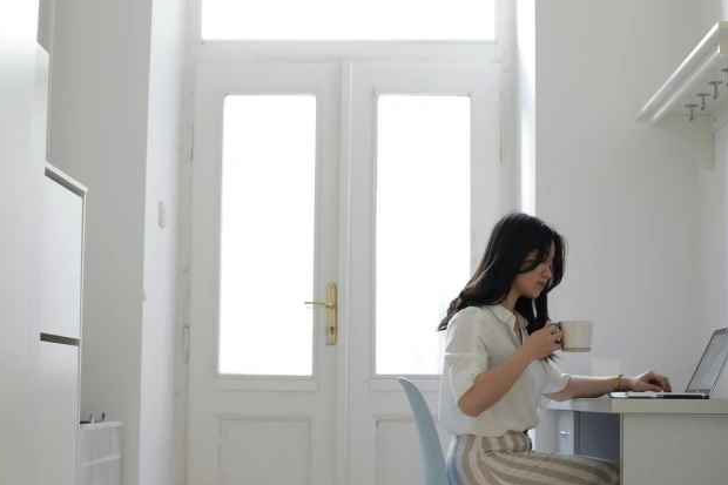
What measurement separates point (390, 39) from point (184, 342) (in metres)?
1.41

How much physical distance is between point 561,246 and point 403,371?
1.38 meters

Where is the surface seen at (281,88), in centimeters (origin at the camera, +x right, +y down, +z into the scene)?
(-32, -59, 393)

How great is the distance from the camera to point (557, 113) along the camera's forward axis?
3380 millimetres

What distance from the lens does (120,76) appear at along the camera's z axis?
3.47m

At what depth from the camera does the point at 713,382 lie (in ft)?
8.22

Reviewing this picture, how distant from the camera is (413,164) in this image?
3.88 meters

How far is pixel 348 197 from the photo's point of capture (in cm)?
384

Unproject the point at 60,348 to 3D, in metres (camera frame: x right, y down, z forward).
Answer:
(-0.76, 0.26, 2.55)

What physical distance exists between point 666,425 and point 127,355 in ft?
6.02

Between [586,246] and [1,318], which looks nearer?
[1,318]

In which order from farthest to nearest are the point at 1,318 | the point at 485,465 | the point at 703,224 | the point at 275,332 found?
the point at 275,332
the point at 703,224
the point at 485,465
the point at 1,318

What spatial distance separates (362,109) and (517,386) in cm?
174

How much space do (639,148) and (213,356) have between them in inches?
67.5

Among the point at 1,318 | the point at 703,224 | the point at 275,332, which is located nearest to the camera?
the point at 1,318

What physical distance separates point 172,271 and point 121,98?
684 millimetres

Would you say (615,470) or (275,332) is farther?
(275,332)

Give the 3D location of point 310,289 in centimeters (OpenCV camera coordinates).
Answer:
(-20, 18, 384)

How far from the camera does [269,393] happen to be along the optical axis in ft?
12.4

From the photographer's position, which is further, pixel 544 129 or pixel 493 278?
pixel 544 129

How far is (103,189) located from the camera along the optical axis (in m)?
3.42

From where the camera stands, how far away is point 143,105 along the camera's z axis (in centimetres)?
346

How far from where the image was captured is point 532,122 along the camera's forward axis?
3.45m
